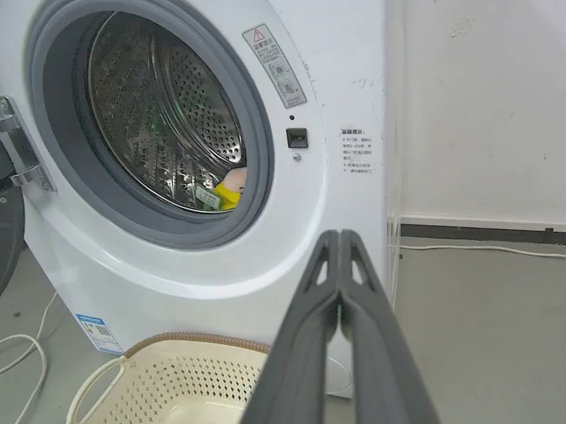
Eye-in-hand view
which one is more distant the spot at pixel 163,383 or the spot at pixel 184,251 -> My answer is the spot at pixel 163,383.
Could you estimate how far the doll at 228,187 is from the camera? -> Depth: 59.6 centimetres.
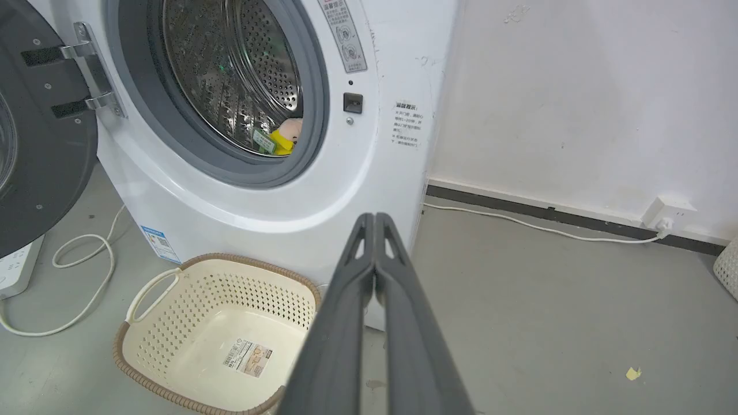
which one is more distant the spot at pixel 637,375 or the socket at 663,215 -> My answer is the socket at 663,215.
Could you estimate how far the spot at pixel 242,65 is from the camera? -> Depth: 49.6 centimetres.
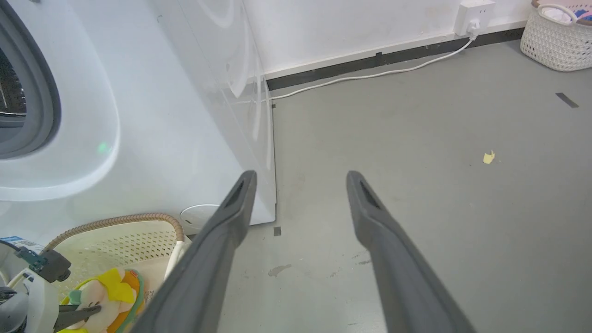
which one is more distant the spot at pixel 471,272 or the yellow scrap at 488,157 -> My answer is the yellow scrap at 488,157.
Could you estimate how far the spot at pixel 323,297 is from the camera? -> Depth: 40.2 centimetres.
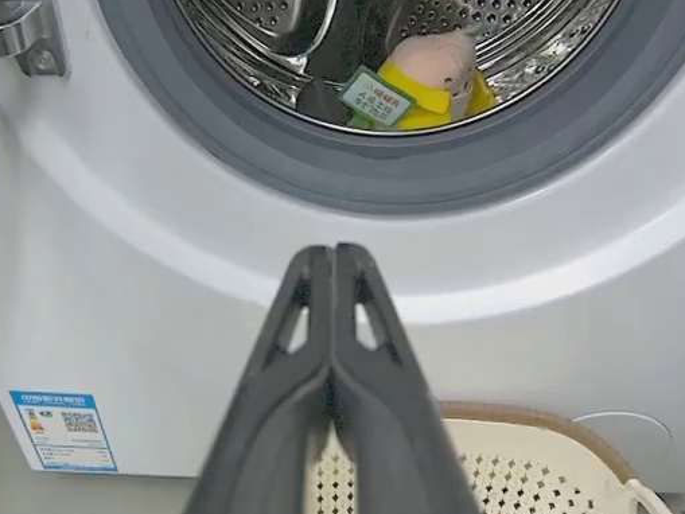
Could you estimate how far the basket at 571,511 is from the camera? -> Depth: 52.2 centimetres.
